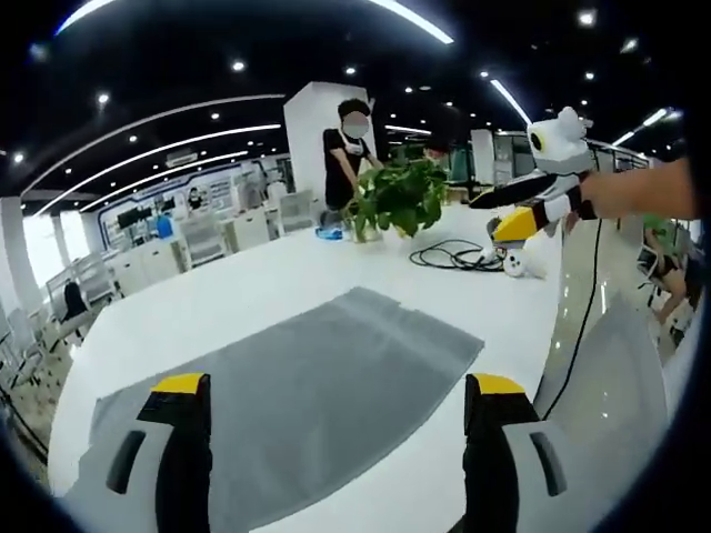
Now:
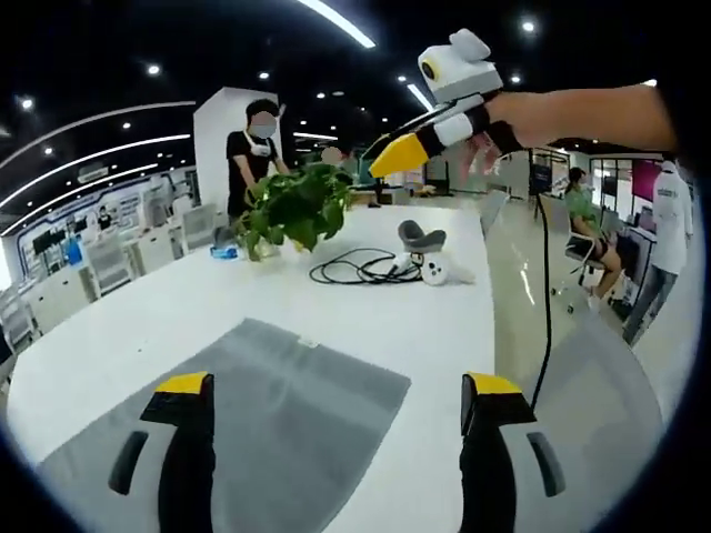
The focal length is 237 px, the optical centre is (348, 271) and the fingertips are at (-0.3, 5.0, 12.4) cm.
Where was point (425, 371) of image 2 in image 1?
[498, 337]
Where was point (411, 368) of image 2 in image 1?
[486, 333]
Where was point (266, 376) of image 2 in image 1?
[371, 329]
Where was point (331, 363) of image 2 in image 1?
[425, 324]
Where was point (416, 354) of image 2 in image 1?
[491, 324]
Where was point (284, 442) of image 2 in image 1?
[382, 376]
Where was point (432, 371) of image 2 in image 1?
[503, 338]
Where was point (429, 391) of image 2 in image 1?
[498, 353]
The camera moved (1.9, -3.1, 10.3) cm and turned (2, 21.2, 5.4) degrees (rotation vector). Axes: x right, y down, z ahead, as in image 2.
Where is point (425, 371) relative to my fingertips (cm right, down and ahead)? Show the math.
Match in image 1: (498, 337)
Lens distortion: large, but it mostly cancels out here
Without the rotation = (498, 337) rotated by (-2, -21.2, -5.4) degrees = (400, 327)
Disparity in y = 327 − 371 = -44 px
Pixels from centre = 327 − 271 = 56 px
Depth = (focal length × move down − pixels from centre × move ahead) / disparity = (237 × (-3.1) − 56 × 10.3) / (-44) = (-734.7 − 576.8) / (-44) = -1311.5 / (-44) = 29.8 cm
Right of the camera ≈ 10.9 cm
Down from the camera ≈ 14.0 cm
From the fingertips = (right, down, depth) − fingertips = (10.9, 14.0, 29.8) − (-0.3, 5.0, 12.4) = (11.2, 9.0, 17.4) cm
Between the fingers? no
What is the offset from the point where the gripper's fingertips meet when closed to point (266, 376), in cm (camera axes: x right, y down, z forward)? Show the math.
Match in image 1: (371, 329)
Lens distortion: too large to triangulate
Estimated depth ≈ 31.0 cm
Right of the camera ≈ -12.2 cm
Down from the camera ≈ 15.6 cm
From the fingertips = (right, down, depth) − fingertips = (-12.2, 15.6, 31.0) − (-0.3, 5.0, 12.4) = (-11.9, 10.6, 18.6) cm
Between the fingers? no
